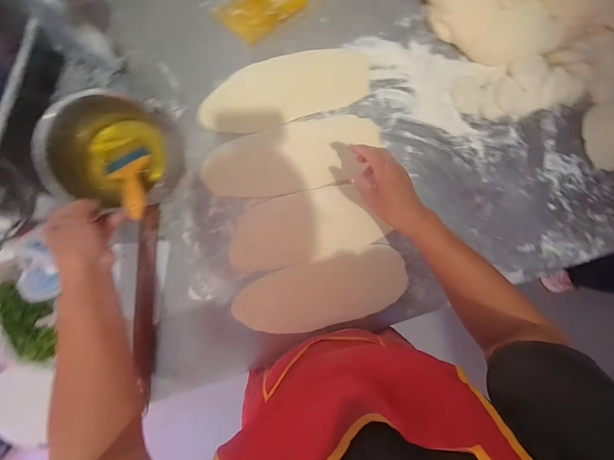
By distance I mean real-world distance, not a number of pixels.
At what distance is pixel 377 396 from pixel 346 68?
58.5 cm

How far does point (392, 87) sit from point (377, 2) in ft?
0.630

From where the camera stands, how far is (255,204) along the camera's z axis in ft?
1.858

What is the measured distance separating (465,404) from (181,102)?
639mm

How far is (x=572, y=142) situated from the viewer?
641mm

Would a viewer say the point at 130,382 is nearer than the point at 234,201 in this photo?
Yes

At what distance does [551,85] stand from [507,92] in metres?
0.078

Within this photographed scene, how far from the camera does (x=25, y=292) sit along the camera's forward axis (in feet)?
1.441

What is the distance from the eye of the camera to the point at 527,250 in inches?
24.05

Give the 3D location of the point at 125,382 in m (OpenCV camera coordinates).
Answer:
(-0.211, 0.178, 0.348)

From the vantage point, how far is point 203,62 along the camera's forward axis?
594 mm

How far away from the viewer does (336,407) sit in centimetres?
24.4

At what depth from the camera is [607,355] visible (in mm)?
1312

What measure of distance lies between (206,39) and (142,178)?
0.339 meters

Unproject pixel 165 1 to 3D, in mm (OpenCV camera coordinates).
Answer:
(-274, -444, 582)

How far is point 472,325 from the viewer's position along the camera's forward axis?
15.68 inches

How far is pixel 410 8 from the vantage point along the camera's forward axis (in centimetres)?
62.6

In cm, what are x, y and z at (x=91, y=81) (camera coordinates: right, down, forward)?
(-41.6, -28.7, 57.8)

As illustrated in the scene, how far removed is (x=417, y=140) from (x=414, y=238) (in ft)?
0.931

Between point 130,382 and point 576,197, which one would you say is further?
point 576,197
